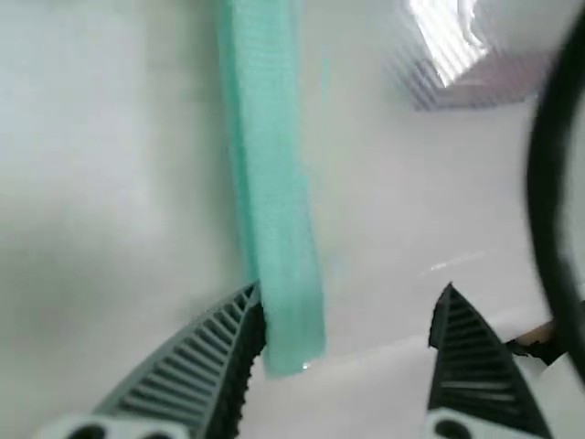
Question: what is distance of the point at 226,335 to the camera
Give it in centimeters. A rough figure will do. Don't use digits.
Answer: ten centimetres

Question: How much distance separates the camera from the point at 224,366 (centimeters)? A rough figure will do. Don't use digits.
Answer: nine centimetres

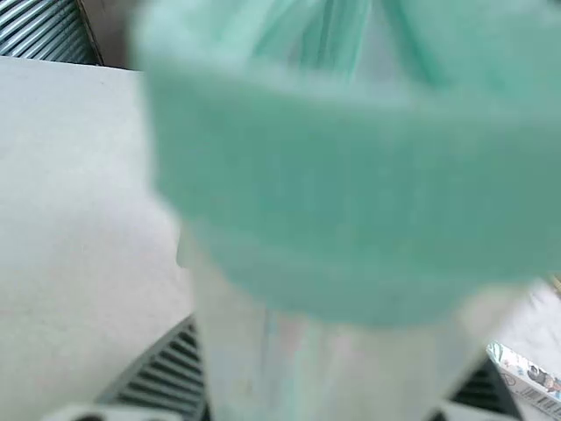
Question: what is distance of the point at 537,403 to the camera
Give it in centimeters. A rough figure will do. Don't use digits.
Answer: twenty-two centimetres

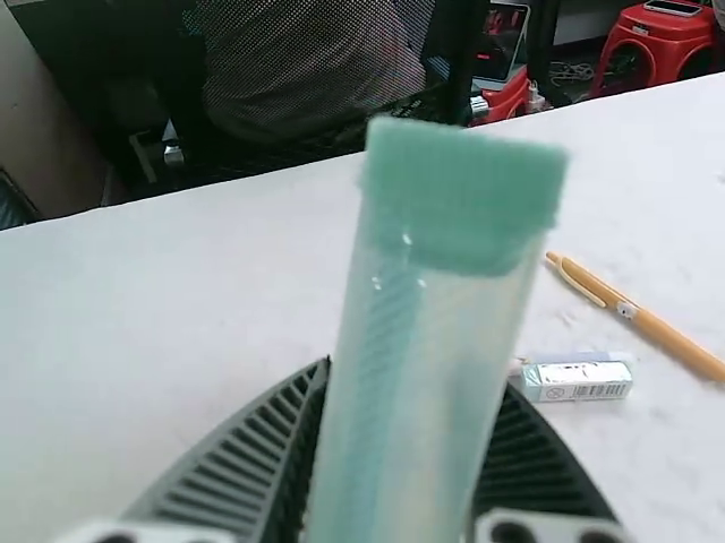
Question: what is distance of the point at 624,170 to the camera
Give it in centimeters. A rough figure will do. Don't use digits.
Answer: forty-one centimetres

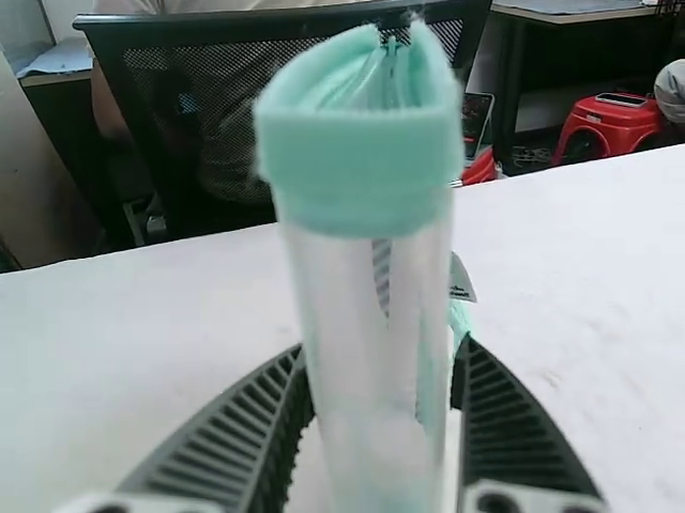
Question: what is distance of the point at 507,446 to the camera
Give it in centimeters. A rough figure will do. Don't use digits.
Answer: nine centimetres

